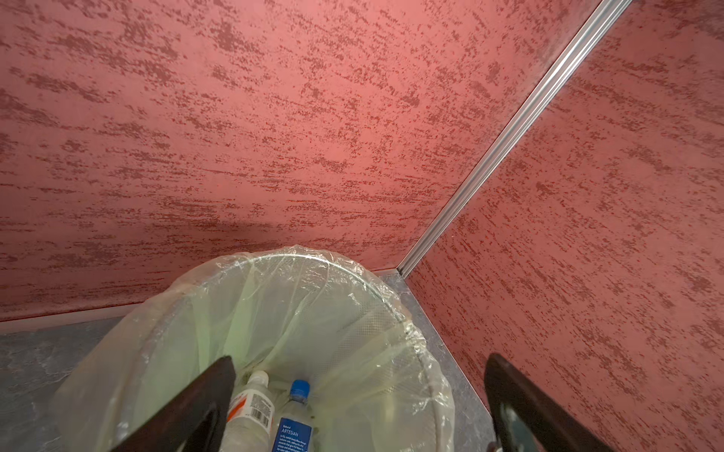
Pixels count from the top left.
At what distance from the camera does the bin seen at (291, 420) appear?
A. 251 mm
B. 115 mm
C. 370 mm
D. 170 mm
C. 370 mm
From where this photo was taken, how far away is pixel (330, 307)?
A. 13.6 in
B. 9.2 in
A. 13.6 in
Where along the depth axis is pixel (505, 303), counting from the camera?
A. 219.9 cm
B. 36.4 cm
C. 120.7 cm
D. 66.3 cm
D. 66.3 cm
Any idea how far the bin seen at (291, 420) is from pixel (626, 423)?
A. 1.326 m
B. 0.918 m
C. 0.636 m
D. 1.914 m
C. 0.636 m
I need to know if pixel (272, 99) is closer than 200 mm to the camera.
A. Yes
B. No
B. No
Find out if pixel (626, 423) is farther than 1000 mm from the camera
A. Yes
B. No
B. No
